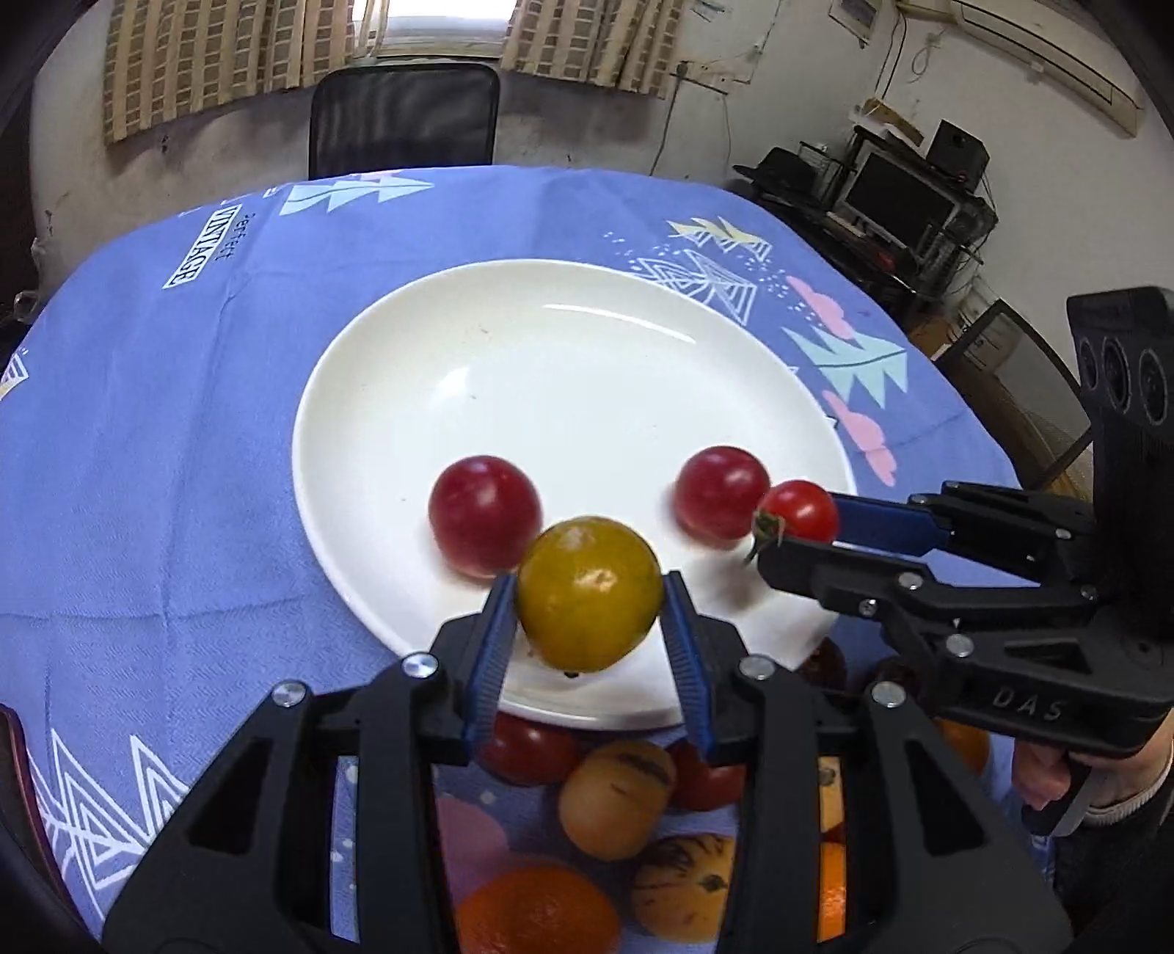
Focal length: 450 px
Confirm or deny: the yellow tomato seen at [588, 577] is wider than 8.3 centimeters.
No
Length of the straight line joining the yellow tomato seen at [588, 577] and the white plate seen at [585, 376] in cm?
~15.6 centimeters
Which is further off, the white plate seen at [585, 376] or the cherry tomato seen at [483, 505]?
The white plate
